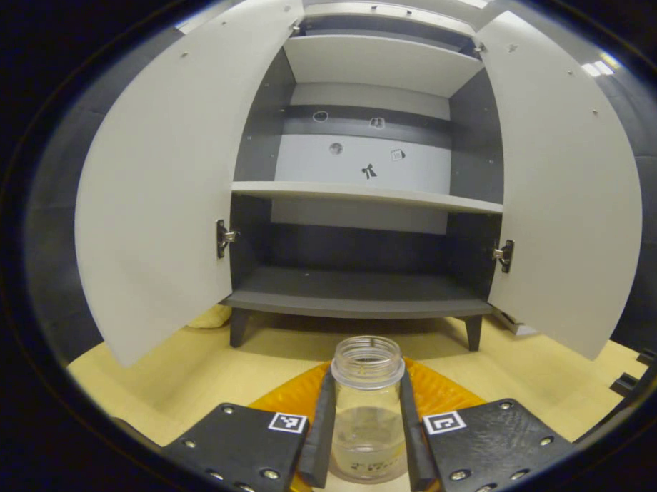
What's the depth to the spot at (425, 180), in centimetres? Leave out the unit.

59.8

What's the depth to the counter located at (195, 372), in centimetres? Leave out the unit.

30.0

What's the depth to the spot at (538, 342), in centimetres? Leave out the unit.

34.0

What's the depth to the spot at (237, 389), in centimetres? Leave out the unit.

28.3

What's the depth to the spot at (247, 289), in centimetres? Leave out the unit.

41.7

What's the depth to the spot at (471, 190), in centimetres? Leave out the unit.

46.1

